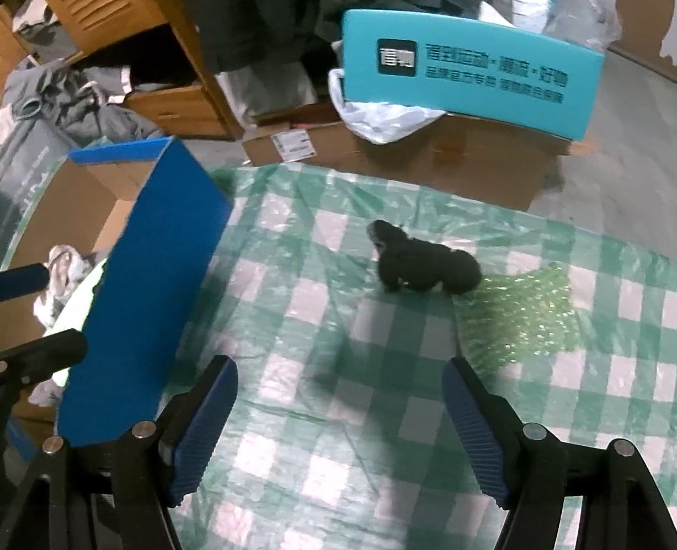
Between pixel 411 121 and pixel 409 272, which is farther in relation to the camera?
pixel 411 121

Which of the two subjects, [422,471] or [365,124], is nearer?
[422,471]

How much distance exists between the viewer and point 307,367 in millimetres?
266

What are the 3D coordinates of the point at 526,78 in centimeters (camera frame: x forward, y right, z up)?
(32.2, 23.2, 24.2)

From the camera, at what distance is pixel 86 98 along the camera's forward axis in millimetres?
705

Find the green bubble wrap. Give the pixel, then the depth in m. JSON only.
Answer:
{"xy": [524, 310], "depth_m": 0.235}

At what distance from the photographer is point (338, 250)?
294 millimetres

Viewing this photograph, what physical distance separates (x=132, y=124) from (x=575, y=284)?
1093 millimetres

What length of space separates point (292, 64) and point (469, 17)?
49.1 centimetres

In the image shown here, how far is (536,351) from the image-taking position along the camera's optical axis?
0.775 feet

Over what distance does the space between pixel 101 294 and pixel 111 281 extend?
12 mm

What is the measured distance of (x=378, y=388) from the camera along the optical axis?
25.4 cm

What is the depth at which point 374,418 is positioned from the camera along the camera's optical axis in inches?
9.70

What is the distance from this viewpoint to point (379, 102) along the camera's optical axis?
1.370 ft

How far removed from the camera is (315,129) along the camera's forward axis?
637 millimetres

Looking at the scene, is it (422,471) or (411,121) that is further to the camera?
(411,121)

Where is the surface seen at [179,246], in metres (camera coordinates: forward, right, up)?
(0.265, -0.135, 0.024)

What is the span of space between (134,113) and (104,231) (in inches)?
27.22

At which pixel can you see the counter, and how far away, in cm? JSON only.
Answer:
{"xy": [353, 470], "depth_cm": 23.2}
